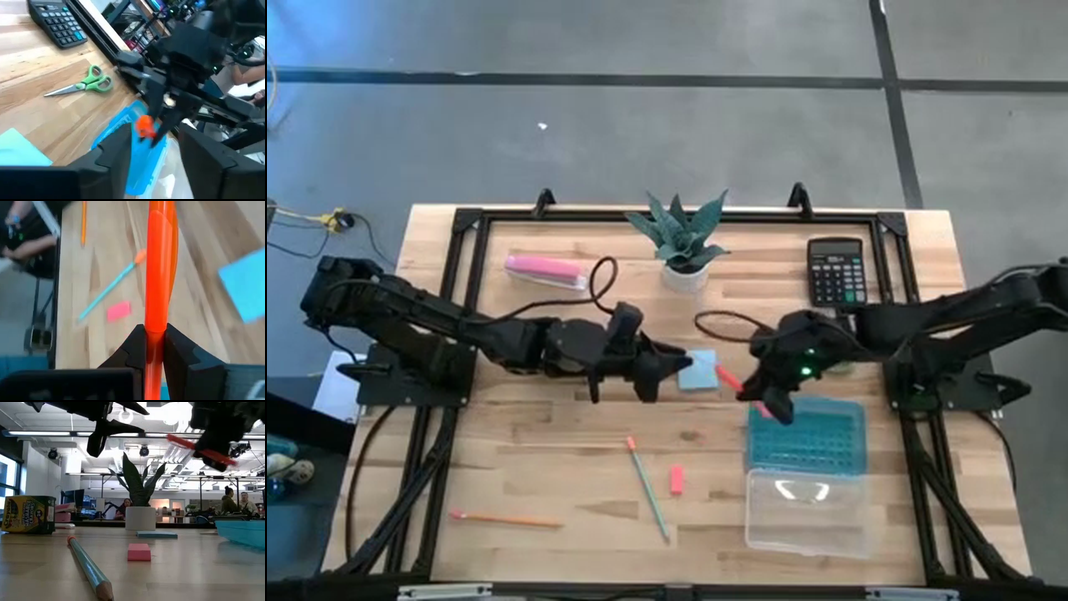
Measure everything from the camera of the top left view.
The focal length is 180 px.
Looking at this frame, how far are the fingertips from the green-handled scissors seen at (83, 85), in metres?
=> It measures 0.341 metres.
